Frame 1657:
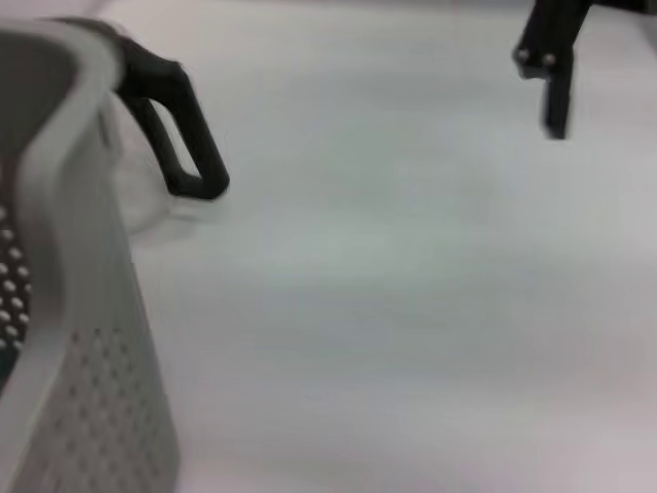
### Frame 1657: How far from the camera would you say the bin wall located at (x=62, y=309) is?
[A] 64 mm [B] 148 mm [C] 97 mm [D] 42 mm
B

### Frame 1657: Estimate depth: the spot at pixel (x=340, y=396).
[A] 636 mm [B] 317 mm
B

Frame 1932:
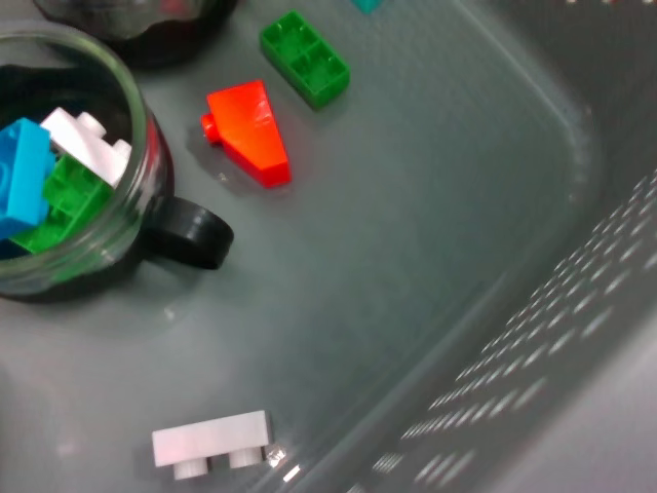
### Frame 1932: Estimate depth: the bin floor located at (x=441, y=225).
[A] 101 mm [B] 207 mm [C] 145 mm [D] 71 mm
B

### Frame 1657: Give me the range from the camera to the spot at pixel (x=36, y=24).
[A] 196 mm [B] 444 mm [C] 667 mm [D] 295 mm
A

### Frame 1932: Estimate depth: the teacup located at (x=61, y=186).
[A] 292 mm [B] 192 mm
B

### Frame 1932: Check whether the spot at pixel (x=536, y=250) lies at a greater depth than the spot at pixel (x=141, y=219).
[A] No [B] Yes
B

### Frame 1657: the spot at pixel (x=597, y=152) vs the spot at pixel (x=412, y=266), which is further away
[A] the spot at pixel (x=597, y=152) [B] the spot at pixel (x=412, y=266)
A

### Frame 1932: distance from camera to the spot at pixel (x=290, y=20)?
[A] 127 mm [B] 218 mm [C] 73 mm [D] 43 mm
B

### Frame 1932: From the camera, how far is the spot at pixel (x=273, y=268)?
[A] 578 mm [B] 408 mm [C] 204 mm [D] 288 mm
C

